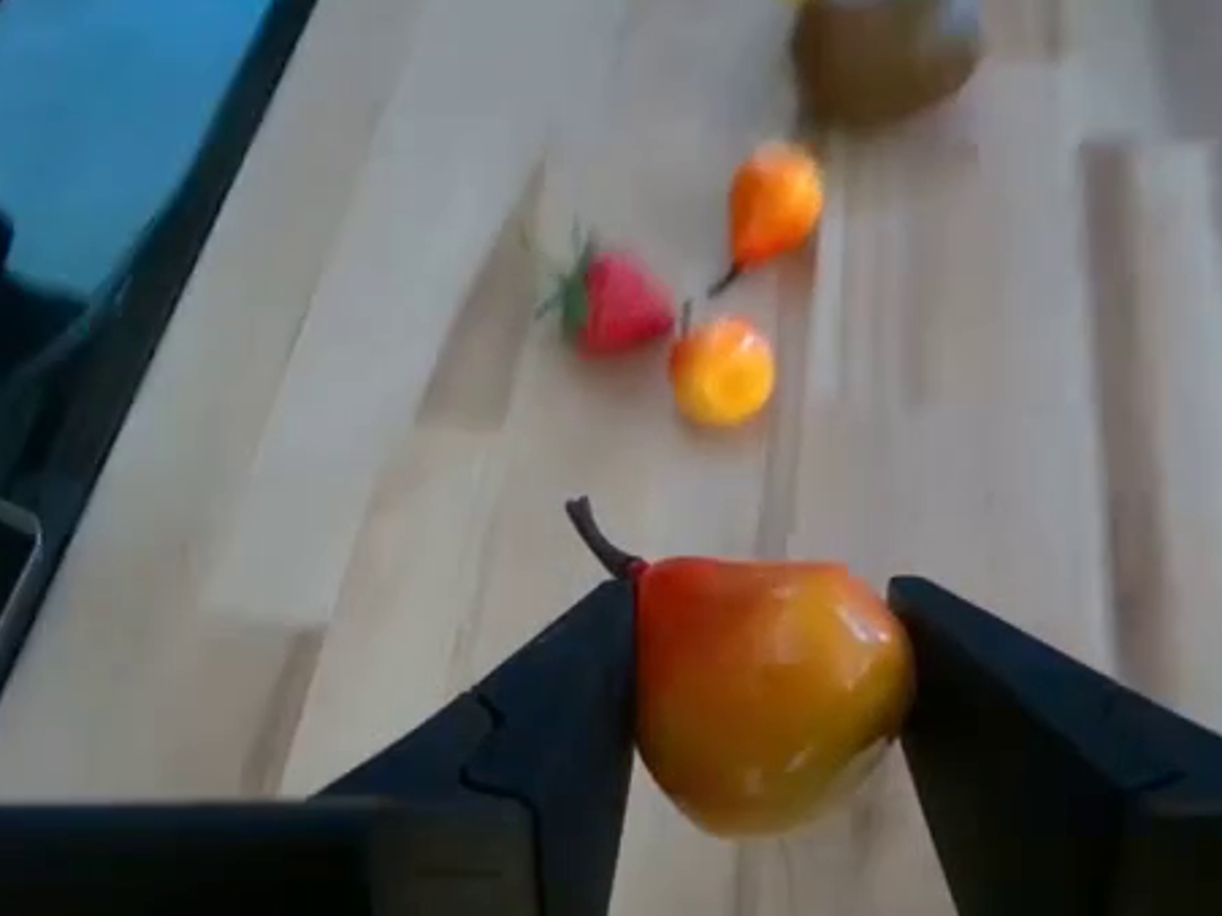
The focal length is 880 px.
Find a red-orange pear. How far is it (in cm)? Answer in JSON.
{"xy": [773, 643], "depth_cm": 8.6}
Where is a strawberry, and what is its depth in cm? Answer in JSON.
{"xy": [611, 299], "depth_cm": 26.7}
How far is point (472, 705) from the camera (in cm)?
7.1
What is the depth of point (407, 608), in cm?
25.8
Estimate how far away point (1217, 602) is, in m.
0.24
